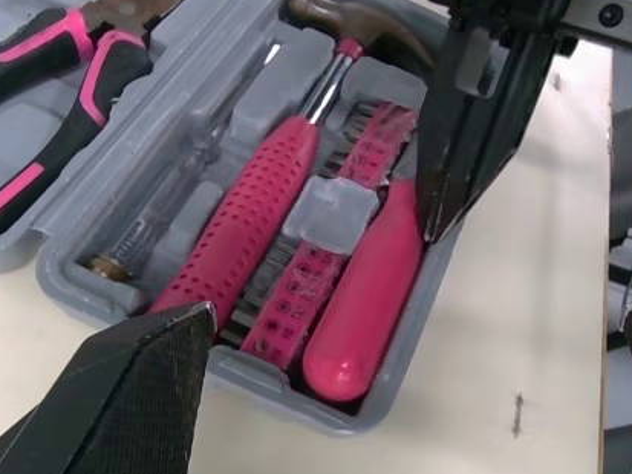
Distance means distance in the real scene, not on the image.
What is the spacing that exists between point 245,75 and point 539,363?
0.160 meters

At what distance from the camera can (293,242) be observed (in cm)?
20.9

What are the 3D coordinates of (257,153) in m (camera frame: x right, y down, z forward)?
(-0.020, -0.030, 0.225)

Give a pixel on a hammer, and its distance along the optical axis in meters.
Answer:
[273,201], 0.212 meters

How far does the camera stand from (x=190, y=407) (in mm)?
91

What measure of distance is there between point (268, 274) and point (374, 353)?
0.045m

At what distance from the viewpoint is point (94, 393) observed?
6.7 cm

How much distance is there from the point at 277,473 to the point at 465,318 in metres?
0.088

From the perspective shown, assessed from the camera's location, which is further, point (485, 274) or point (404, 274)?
point (485, 274)

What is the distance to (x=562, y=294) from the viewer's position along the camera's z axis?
0.768 ft

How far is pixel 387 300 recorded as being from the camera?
0.638 feet

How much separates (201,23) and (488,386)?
0.179 metres

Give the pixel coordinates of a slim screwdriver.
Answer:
(181, 184)

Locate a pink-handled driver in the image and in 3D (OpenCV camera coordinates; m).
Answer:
(366,292), at (0.017, 0.018, 0.194)

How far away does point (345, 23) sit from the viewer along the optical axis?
26.5 centimetres

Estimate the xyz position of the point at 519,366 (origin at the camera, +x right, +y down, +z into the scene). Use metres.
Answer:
(0.075, 0.047, 0.214)

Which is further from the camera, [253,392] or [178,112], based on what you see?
[178,112]

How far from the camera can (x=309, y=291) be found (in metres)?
0.198

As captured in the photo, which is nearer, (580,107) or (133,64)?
(133,64)

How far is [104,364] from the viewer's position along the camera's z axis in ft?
0.235
